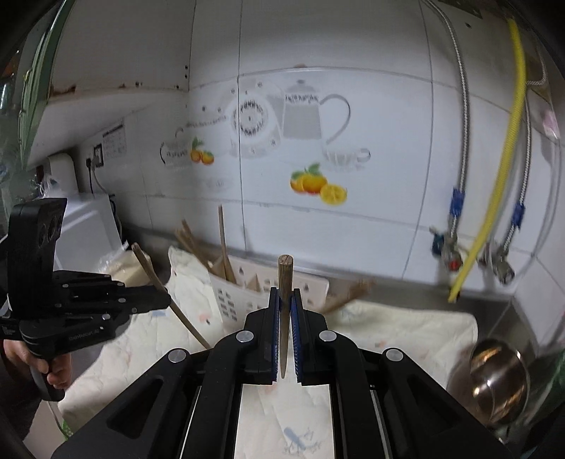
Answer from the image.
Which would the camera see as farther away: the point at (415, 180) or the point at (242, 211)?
Looks like the point at (242, 211).
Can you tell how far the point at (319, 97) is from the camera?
0.285 m.
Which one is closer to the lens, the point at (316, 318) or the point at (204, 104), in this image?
The point at (316, 318) is the nearer one.
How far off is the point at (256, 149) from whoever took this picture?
Roughly 0.362 m.
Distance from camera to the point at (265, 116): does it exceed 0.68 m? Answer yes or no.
no
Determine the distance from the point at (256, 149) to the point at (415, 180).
Best guess: 0.275 m.
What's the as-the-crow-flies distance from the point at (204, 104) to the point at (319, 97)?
Close to 0.225 m.
